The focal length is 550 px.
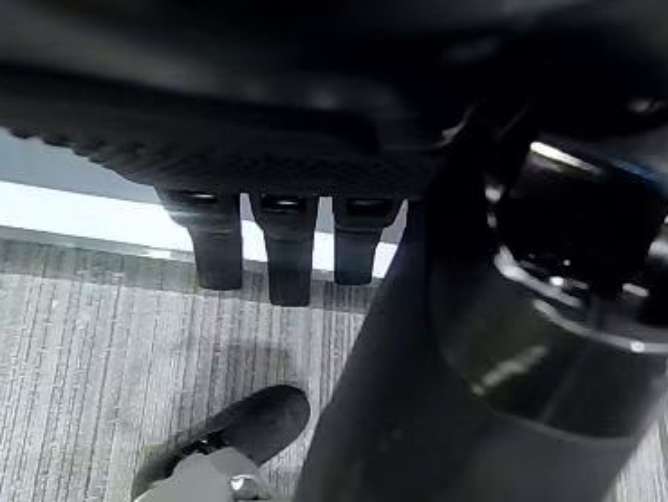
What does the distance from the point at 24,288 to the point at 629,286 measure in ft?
2.01

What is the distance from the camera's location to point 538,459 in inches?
2.58

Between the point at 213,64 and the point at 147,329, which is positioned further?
the point at 147,329

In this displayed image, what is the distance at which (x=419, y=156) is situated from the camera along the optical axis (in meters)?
0.07

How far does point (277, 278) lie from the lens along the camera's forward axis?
7.10 inches

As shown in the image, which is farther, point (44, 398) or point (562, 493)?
point (44, 398)

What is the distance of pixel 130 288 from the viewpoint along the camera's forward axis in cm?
60.0

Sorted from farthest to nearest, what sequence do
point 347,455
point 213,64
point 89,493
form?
point 89,493
point 347,455
point 213,64

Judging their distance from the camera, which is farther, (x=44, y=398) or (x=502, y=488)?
(x=44, y=398)

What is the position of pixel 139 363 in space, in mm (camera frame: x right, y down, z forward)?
(-205, 120, 579)

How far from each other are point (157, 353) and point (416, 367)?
562 millimetres

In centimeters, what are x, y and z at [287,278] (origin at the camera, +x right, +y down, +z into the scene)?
(-1.5, 0.9, 18.0)

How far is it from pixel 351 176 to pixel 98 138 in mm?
31

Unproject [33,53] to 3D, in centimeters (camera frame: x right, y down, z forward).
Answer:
(-2.9, -1.9, 5.5)

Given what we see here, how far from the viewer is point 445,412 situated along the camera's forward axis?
0.07 metres

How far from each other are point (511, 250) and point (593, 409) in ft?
0.07

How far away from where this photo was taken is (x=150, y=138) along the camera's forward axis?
6.5 centimetres

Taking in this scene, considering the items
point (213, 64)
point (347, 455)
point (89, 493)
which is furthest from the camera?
point (89, 493)

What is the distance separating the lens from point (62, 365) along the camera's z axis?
55.7 centimetres

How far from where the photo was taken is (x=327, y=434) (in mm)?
91

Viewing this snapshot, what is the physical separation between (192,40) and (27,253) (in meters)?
0.60

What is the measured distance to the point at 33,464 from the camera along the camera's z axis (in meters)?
0.53

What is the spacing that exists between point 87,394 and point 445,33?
591mm
